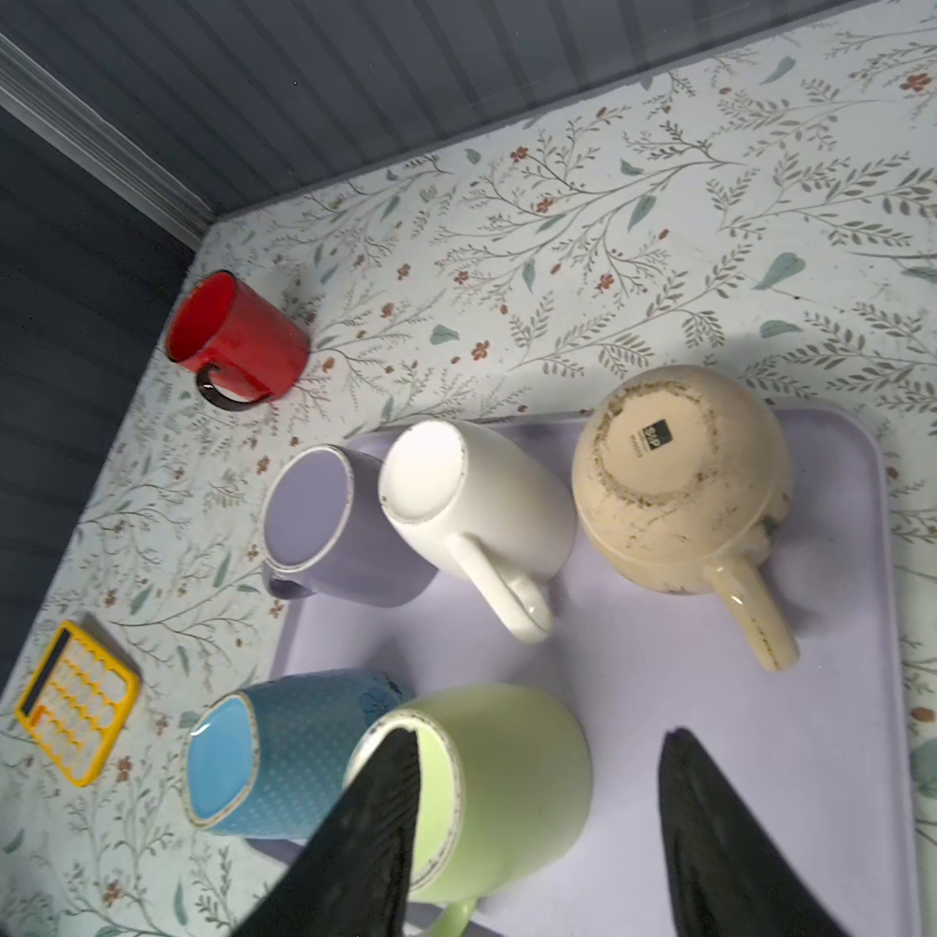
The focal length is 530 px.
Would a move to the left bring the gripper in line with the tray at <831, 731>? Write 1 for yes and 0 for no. 0
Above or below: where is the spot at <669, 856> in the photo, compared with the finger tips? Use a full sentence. In the photo, the spot at <669, 856> is below the finger tips.
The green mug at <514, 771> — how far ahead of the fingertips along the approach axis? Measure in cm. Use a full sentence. The gripper's remaining advance to be level with the green mug at <514, 771> is 8 centimeters.
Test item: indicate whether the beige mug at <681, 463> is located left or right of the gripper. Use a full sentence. Relative to the gripper, the beige mug at <681, 463> is on the right.
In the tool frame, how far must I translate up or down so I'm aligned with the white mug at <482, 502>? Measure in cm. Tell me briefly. It's 4 centimeters down.
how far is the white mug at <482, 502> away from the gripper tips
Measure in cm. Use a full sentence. The distance from the fingertips to the white mug at <482, 502> is 16 centimeters.
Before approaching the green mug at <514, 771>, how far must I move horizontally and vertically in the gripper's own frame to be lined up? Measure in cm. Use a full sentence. The gripper should go 1 centimeter to the left and 12 centimeters down.
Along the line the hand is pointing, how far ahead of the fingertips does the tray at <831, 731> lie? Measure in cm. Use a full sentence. The approach depth from the fingertips to the tray at <831, 731> is about 9 centimeters.
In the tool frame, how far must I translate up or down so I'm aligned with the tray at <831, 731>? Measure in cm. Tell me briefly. Shift 12 centimeters down.
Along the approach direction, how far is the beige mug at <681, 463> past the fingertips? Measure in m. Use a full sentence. To be level with the beige mug at <681, 463>, the gripper must still advance 0.13 meters.
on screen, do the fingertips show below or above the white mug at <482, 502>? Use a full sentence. The fingertips appear below the white mug at <482, 502> in the picture.
